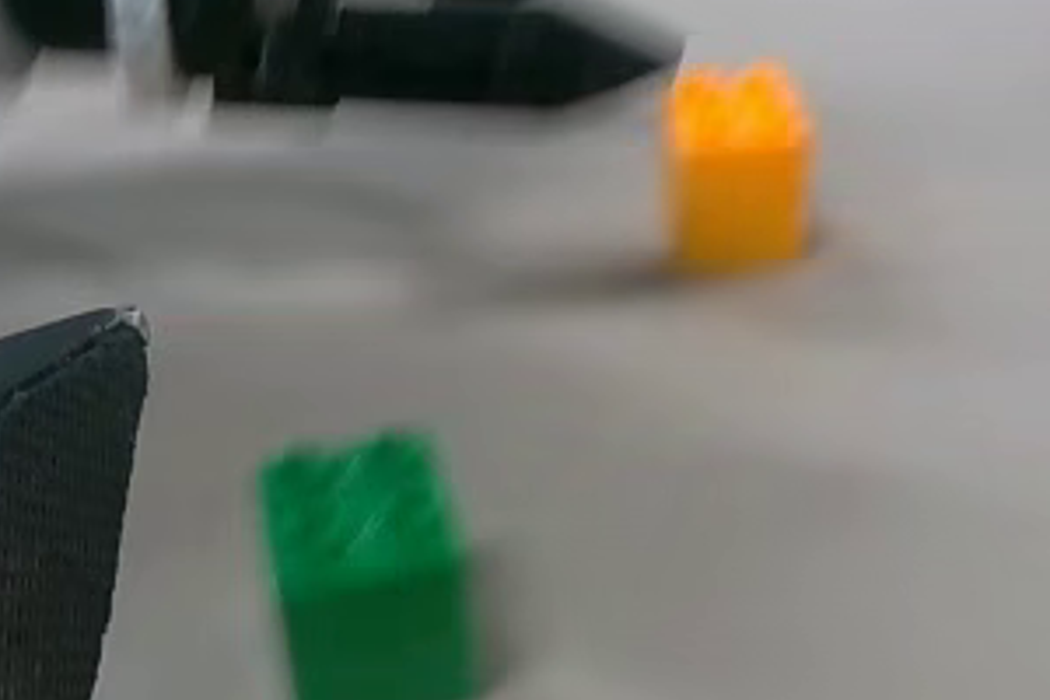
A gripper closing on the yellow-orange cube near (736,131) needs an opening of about 33 mm.
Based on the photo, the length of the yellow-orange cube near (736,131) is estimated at 46 mm.
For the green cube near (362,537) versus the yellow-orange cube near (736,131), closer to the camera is the green cube.
